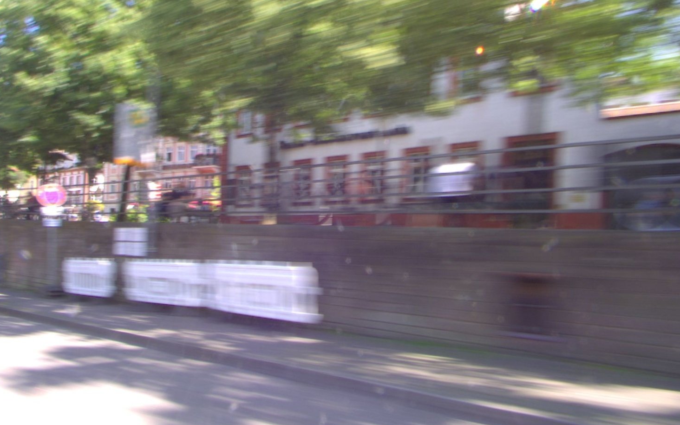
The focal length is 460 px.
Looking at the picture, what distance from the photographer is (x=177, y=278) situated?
894cm

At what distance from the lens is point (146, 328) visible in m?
7.29

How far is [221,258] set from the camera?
8.81m

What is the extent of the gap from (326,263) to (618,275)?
3917 mm

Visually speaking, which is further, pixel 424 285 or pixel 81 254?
pixel 81 254

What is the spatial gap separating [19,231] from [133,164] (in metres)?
7.93

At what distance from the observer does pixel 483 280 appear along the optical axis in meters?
6.08

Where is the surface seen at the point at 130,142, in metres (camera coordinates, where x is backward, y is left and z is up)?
(-9.55, 4.49, 1.45)

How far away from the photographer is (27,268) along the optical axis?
13.7m

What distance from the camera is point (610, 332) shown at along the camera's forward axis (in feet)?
17.3

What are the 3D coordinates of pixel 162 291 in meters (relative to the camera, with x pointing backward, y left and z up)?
(-9.19, 3.71, -1.59)

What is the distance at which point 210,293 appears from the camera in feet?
28.2

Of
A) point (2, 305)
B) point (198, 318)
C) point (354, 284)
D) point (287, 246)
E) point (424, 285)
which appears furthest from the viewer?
point (2, 305)

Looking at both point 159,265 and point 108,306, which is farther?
point 108,306

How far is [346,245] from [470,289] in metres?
2.02

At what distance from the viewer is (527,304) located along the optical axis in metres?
5.93

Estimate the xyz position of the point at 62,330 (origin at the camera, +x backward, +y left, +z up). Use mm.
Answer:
(-7882, 5096, -2075)

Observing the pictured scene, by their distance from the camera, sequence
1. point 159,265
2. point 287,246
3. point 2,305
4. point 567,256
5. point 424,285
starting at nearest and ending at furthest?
point 567,256 < point 424,285 < point 287,246 < point 159,265 < point 2,305

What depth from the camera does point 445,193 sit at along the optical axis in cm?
752

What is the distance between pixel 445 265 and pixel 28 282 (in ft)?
44.7

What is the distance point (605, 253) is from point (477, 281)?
1455 mm

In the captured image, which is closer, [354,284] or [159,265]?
[354,284]

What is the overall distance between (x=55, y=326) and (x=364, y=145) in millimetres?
16135
